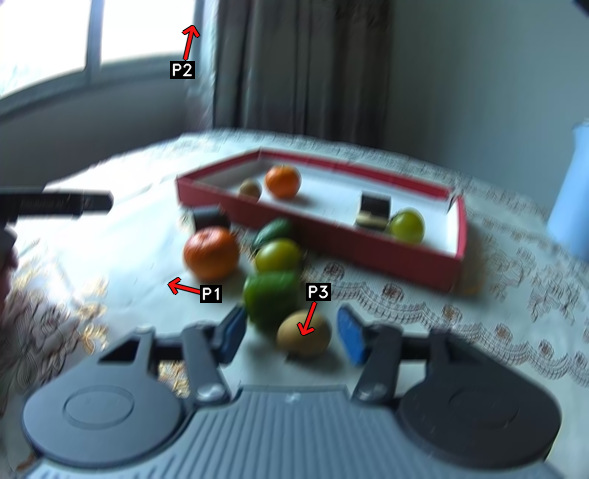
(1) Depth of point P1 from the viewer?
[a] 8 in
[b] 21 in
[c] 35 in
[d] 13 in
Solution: a
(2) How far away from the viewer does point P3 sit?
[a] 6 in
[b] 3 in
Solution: a
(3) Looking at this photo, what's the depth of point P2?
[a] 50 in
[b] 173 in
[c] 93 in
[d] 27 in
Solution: d
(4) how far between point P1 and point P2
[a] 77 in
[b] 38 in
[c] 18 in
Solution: b
